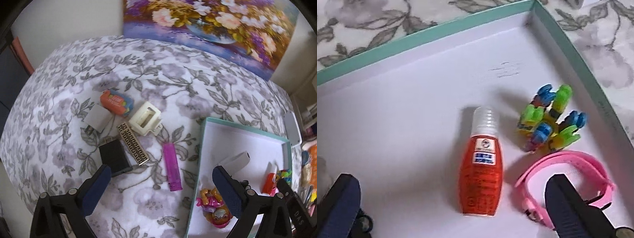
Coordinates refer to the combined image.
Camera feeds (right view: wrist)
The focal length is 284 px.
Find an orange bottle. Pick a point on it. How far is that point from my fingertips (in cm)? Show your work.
Where the fingertips would meet: pixel (452, 180), depth ≈ 12.9 cm
Orange bottle: pixel (479, 170), depth ≈ 17.1 cm
Forward = object depth − fingertip depth = 17.1 − 12.9 = 4.2 cm
Right of the fingertips ≈ 1.7 cm
Down from the fingertips ≈ 0.6 cm
Total distance = √(forward² + right² + down²) = √(4.2² + 1.7² + 0.6²) = 4.6 cm
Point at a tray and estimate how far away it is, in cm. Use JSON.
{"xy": [607, 124], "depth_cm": 18.0}
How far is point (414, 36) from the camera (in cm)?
21.5
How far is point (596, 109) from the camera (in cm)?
19.0
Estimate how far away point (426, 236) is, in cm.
17.5
